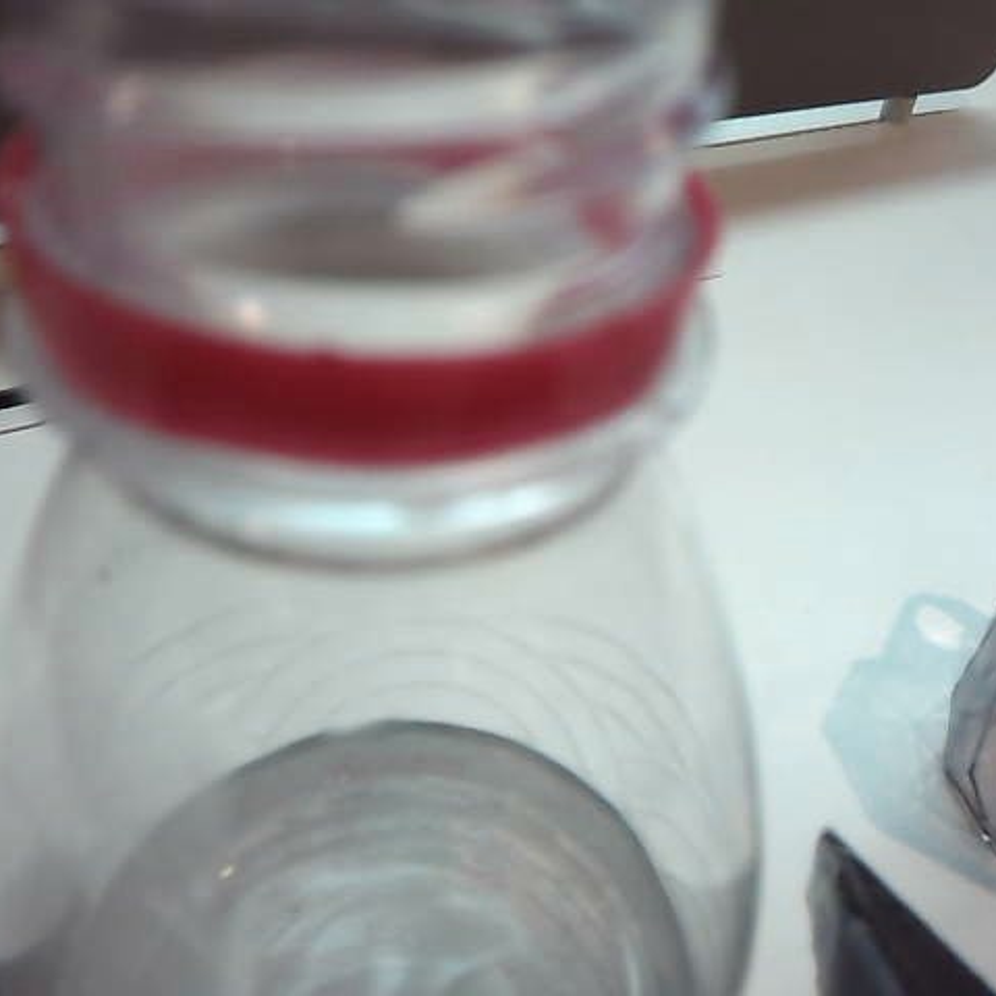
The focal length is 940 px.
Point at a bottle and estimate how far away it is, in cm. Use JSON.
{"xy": [360, 704], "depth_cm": 28.7}
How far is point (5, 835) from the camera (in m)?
0.242
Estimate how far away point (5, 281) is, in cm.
45.0
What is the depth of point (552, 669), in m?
0.298
